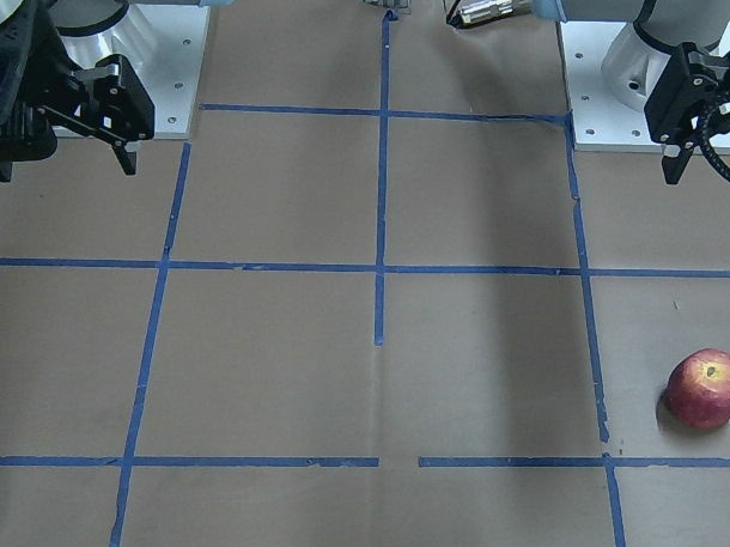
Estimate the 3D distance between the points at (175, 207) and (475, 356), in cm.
40.5
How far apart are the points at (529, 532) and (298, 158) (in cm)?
54.0
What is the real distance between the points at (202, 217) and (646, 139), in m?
0.57
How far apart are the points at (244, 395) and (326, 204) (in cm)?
27.0
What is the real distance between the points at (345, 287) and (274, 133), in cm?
25.2
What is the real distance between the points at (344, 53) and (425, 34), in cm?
11.7
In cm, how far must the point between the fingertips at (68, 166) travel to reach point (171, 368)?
31.0
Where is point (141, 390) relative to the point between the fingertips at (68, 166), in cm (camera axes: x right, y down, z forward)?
-3.6, 18.6, 25.2
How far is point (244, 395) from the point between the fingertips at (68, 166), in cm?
32.7
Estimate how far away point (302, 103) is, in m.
1.09
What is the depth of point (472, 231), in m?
1.00
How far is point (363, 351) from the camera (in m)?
0.91
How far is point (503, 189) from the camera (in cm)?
103.9
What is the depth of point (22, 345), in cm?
90.3
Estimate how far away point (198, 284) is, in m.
0.95
